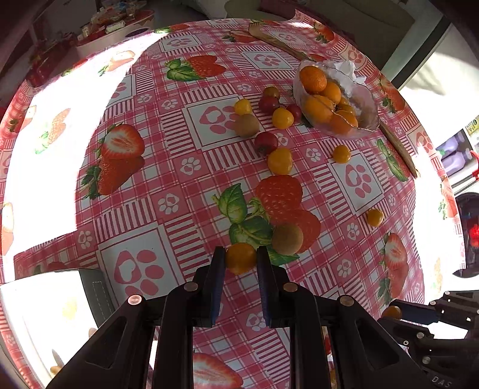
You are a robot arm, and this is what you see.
Prompt: How far away does the small orange round fruit @ (313, 77) sit from the point where this was shot (m)?
Response: Roughly 0.169 m

Prompt: How far away from the viewer does the red cherry tomato @ (265, 141) sit (m)?
Response: Roughly 0.162 m

Prompt: width of the red cherry tomato @ (265, 141) (m)?
Response: Roughly 0.023 m

